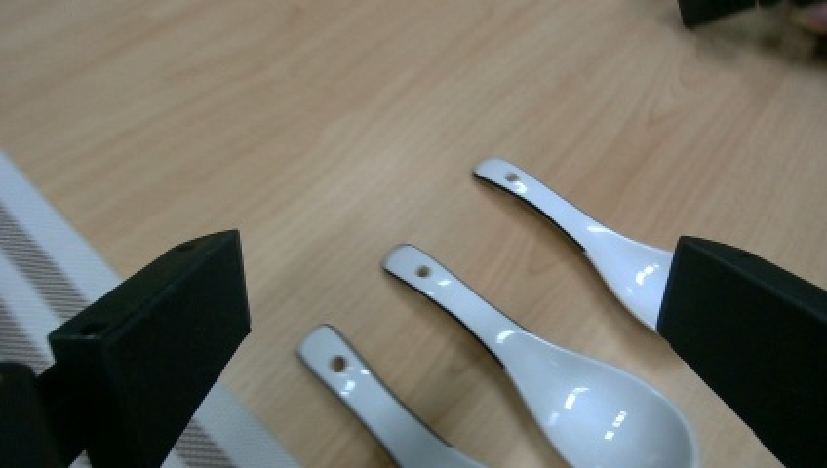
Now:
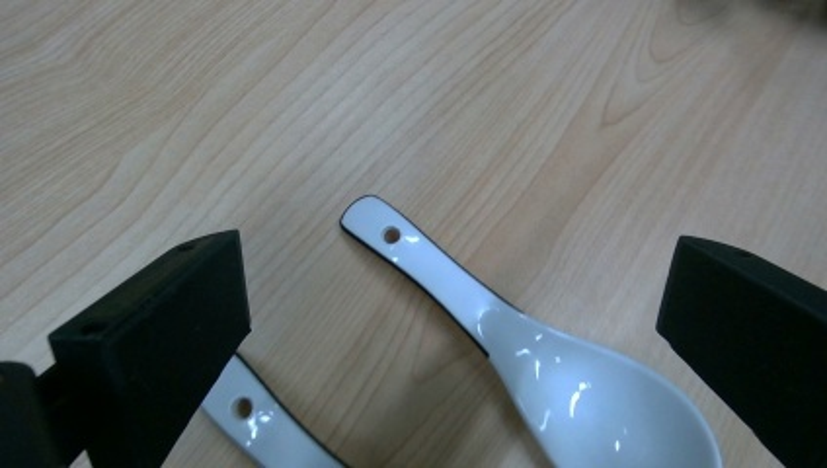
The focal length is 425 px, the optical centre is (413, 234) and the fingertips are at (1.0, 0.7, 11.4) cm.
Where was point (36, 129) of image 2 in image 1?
[269, 113]
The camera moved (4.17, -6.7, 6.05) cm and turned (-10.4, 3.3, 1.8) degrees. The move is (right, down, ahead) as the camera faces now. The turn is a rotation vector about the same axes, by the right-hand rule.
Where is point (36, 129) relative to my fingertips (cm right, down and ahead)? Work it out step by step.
In image 1: (269, 113)
Lens distortion: small
Corrected for the turn = (269, 113) rotated by (10.4, -3.3, -1.8) degrees = (224, 26)
Disparity in x = 224 - 36 = 188 px
Pixels from centre = 224 - 413 = -189 px
Depth = (focal length * move right - pixels from centre * move ahead) / disparity = (425 * 4.17 - (-189) * 6.05) / 188 = (1772.25 - (-1143.45)) / 188 = 2915.7 / 188 = 15.5 cm
Right of the camera ≈ -13.9 cm
Down from the camera ≈ -3.9 cm
Offset = (right, down, depth) - fingertips = (-13.9, -3.9, 15.5) - (1.0, 0.7, 11.4) = (-14.9, -4.6, 4.1) cm
Between the fingers? no
